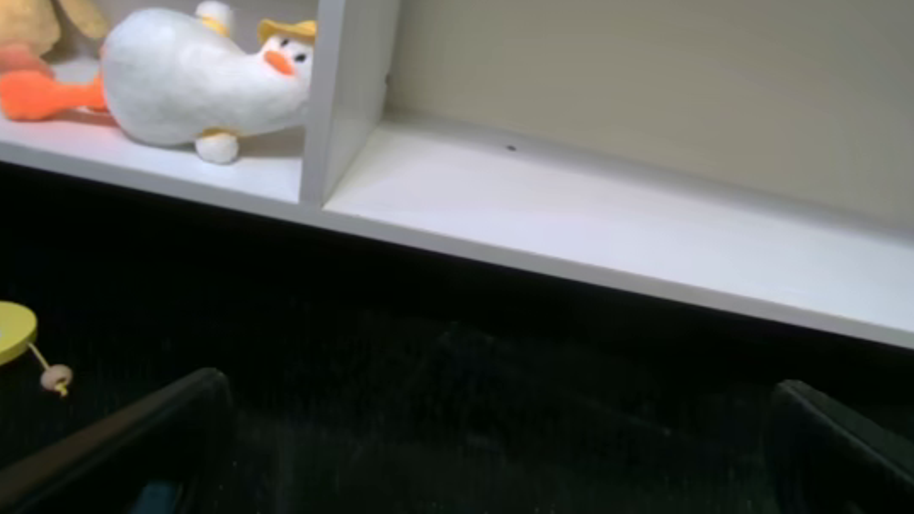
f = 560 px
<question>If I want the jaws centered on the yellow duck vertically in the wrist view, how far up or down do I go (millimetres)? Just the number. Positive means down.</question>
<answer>-10</answer>
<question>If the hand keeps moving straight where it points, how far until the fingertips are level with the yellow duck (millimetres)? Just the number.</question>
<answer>293</answer>
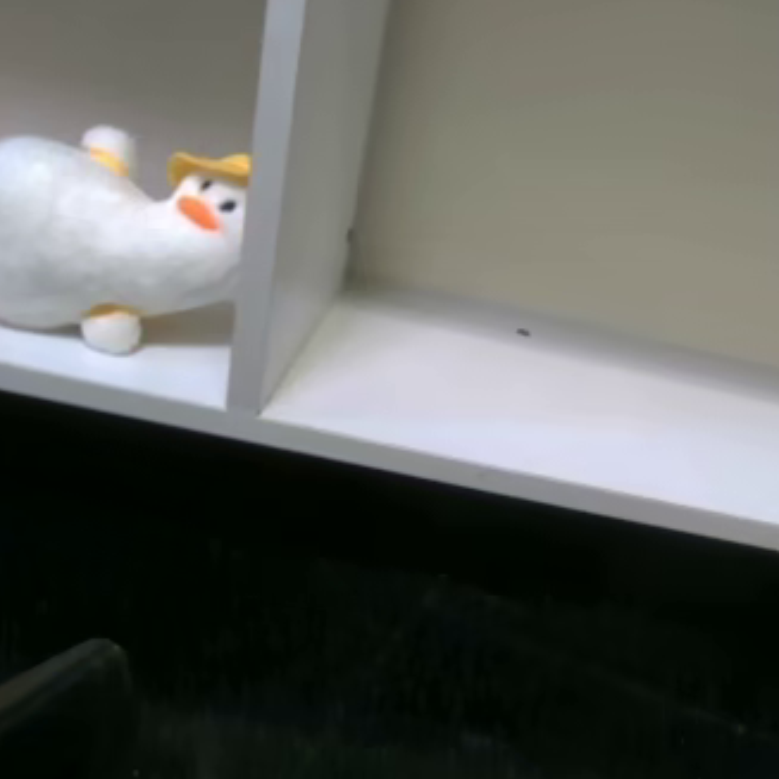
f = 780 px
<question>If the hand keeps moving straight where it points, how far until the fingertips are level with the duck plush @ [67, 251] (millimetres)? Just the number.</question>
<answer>212</answer>
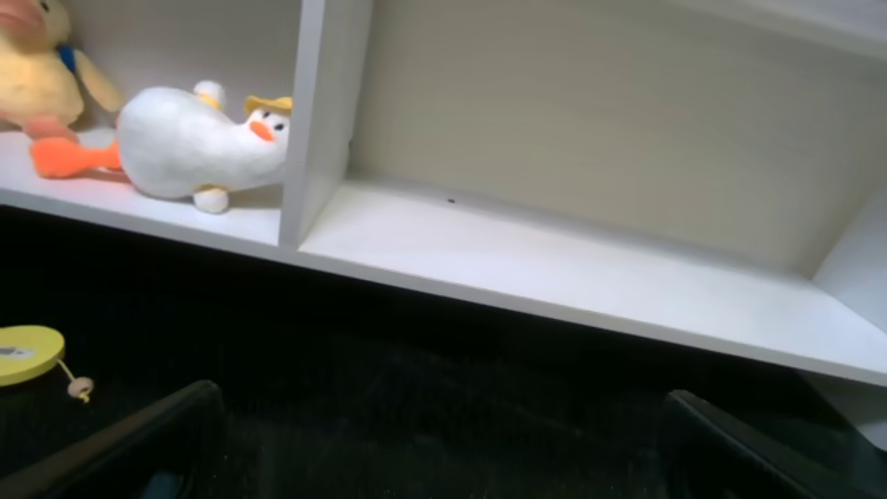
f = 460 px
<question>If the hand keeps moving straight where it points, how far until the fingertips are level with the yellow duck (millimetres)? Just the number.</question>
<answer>292</answer>
